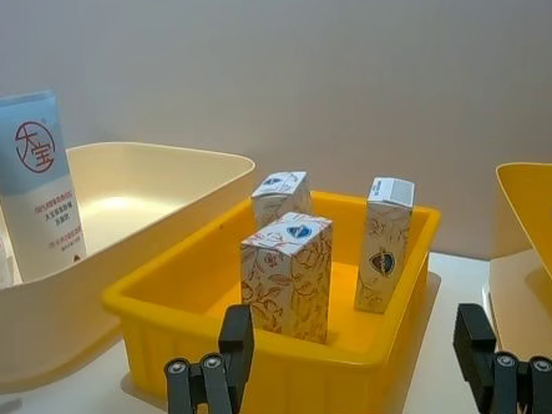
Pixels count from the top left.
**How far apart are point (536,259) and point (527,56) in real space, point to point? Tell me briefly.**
Looks like 249 millimetres.

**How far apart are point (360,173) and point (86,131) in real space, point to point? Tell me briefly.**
Looks like 387 millimetres.

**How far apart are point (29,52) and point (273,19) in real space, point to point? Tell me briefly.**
Looks like 365 millimetres.

